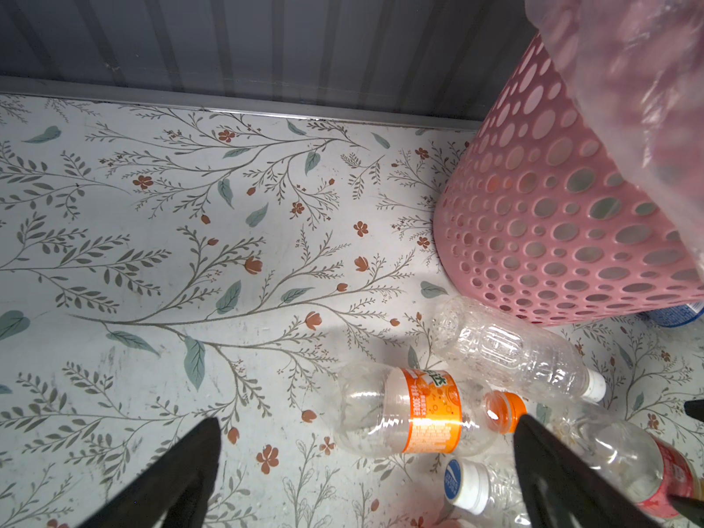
**How far is the orange-label bottle seen at (404, 412) from the point at (658, 68)?
[A] 10.1 centimetres
[B] 21.0 centimetres**
B

**For the orange-label bottle seen at (404, 412) and the bin seen at (560, 206), which is farther from the camera?
[A] the orange-label bottle
[B] the bin**
A

**I'm wondering how far the point at (579, 510) is from the bin seen at (560, 206).
[A] 2.1 centimetres
[B] 4.2 centimetres
[C] 8.3 centimetres
[D] 16.6 centimetres**
D

**depth from camera for the point at (537, 106)
[A] 18.1 centimetres
[B] 33.2 centimetres
[C] 5.4 centimetres
[D] 9.9 centimetres**
A

**How far is the point at (210, 181) from me, looking through this camera?
[A] 14.8 centimetres
[B] 30.5 centimetres**
B

**Tell me if the point at (658, 68) is farther away than the point at (220, 204).
[A] No
[B] Yes**
A

**When you look at this photo, can you tell me which of the two, the point at (25, 326) or the point at (596, 386), is positioned farther away from the camera that took it?
[A] the point at (596, 386)
[B] the point at (25, 326)**
A

